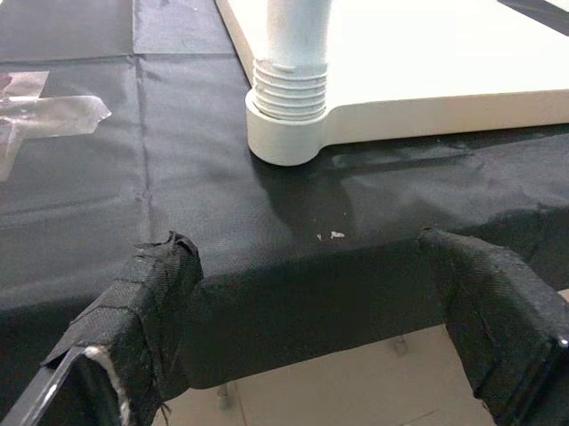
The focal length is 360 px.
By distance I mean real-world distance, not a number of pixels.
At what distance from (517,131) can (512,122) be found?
18 millimetres

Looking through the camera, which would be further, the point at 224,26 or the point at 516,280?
the point at 224,26

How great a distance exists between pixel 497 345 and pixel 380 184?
200 mm

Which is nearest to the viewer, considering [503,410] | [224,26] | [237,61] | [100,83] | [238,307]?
[503,410]

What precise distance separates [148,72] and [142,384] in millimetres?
333

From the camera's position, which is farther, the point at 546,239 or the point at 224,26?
the point at 224,26

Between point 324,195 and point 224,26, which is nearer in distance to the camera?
point 324,195

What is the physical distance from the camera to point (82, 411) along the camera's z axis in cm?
6.0

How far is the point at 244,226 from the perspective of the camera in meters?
0.22

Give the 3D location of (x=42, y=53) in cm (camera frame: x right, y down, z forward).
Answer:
(-22.9, -15.1, 33.6)

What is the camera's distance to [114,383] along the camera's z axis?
63 mm

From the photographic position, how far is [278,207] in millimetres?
239

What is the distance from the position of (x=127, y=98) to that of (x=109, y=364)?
29.3 centimetres

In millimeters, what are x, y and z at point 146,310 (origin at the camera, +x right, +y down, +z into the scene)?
(-28, 19, 72)

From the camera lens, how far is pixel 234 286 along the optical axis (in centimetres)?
19.7

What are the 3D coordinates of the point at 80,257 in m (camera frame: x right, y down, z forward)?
(-0.109, 0.022, 0.190)

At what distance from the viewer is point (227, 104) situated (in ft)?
1.05

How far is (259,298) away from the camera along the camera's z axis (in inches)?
8.06

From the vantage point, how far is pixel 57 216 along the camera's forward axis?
20.7cm

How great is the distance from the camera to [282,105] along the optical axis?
22.1 centimetres

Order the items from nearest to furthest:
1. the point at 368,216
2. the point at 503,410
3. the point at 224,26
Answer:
1. the point at 503,410
2. the point at 368,216
3. the point at 224,26

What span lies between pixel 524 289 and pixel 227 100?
29.8 centimetres

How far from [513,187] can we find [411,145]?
81 mm
